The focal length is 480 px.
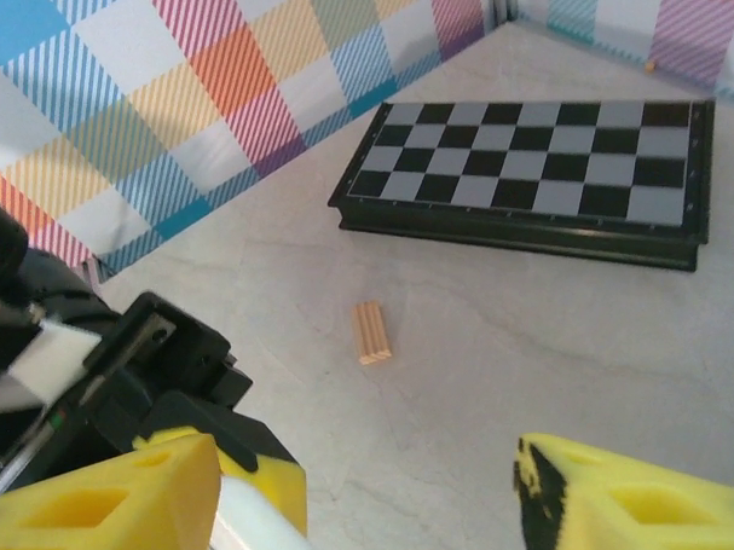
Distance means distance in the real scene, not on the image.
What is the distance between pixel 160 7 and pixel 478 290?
473 mm

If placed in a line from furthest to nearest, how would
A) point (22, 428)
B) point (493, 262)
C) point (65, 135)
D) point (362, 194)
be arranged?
point (65, 135) > point (362, 194) > point (493, 262) > point (22, 428)

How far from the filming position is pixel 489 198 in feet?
1.548

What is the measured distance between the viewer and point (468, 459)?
0.375m

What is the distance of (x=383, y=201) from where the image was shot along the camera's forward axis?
0.511 meters

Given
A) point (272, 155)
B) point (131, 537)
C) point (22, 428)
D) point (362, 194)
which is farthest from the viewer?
point (272, 155)

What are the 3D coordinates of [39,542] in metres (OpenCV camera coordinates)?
(-0.040, 0.033, 0.056)

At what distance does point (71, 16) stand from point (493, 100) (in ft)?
1.631

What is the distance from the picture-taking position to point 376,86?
745mm

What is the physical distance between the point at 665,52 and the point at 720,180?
0.696ft

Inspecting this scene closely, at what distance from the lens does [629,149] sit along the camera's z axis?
1.502 ft

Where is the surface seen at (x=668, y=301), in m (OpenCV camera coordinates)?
(0.255, 0.023, 0.404)

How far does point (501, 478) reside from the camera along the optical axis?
0.361 meters

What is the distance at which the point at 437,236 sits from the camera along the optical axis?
1.663ft

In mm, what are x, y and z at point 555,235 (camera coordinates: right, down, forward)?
(174, -37, 440)

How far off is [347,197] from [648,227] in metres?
0.292

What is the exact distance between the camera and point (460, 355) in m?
0.429

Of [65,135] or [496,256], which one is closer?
[496,256]

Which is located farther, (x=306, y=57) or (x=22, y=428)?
(x=306, y=57)

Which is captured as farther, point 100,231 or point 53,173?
point 100,231

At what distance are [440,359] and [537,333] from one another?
0.088 meters

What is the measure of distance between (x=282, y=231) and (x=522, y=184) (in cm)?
28.8

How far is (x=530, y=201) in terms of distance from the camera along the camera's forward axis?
0.455 meters
